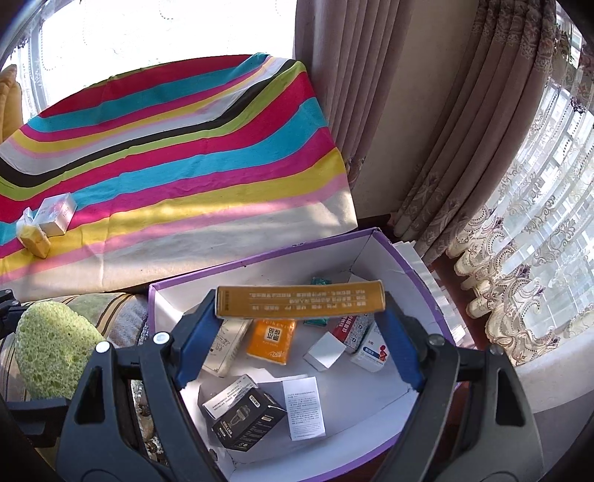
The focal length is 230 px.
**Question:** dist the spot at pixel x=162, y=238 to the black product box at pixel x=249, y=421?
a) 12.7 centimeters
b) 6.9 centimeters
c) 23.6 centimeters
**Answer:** c) 23.6 centimeters

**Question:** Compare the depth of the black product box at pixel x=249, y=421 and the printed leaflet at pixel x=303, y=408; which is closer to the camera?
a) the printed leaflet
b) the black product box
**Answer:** b) the black product box

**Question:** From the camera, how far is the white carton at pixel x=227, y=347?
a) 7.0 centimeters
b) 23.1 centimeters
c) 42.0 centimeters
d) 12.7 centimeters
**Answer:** b) 23.1 centimeters

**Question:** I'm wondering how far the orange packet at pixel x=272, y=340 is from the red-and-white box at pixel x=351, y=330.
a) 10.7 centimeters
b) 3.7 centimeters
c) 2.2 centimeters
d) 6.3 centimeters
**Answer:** a) 10.7 centimeters

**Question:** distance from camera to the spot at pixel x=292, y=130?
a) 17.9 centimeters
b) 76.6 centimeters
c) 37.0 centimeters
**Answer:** c) 37.0 centimeters

